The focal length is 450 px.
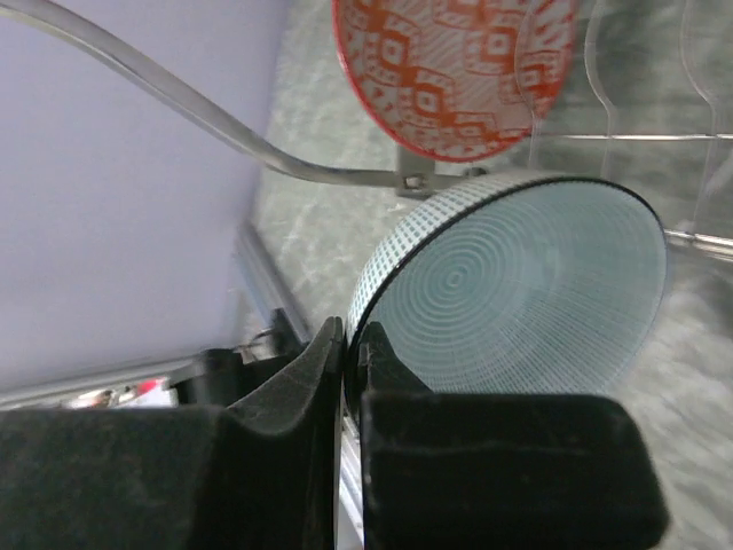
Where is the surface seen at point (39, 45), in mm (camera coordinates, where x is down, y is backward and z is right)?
(-241, -475, -358)

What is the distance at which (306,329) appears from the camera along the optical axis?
1.846ft

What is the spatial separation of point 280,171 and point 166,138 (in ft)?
1.475

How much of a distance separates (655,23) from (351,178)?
6.65 inches

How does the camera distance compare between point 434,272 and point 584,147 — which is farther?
point 584,147

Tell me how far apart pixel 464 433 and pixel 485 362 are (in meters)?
0.148

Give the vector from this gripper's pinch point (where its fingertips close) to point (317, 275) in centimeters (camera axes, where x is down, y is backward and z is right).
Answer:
(-1.2, -37.8, -6.4)

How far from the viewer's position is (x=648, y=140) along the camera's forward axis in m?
0.219

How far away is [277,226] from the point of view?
0.616 metres

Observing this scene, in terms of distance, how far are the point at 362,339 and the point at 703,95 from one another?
0.637 feet

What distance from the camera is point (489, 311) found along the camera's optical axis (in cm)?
17.2

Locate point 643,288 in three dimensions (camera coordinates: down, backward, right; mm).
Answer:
(6, -152, 91)

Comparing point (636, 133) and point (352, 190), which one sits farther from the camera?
point (352, 190)

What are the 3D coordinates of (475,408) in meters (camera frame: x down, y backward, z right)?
(0.010, -0.034, 0.008)

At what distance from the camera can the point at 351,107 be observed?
44.0 centimetres

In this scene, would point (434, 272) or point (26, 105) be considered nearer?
point (434, 272)

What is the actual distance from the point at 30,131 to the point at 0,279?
222 mm

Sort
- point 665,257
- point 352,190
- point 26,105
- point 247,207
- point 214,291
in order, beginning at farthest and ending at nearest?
point 214,291
point 247,207
point 26,105
point 352,190
point 665,257

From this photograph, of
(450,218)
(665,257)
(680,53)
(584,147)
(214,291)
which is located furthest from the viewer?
(214,291)

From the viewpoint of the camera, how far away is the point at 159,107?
568 millimetres

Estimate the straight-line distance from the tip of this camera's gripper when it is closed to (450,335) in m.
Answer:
0.039

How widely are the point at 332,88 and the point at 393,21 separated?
263 mm

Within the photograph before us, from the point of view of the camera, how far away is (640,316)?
0.513 feet

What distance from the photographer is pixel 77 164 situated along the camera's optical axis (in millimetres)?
564

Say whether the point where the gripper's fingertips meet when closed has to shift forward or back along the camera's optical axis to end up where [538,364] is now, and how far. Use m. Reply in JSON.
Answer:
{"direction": "forward", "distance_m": 0.023}

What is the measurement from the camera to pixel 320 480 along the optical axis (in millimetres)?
62

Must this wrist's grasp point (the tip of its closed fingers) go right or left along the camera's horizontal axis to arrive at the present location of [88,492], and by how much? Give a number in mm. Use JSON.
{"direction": "left", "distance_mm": 16}
